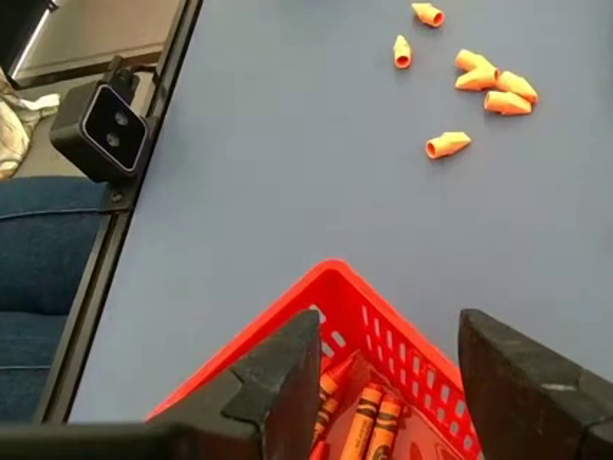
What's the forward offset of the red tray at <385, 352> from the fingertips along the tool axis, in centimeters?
Around 6.6 centimeters to go.

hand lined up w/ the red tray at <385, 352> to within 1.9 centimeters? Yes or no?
no

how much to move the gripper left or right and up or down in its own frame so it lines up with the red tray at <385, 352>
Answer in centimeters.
It's 0.4 centimeters to the right and 4.6 centimeters down in the gripper's frame.

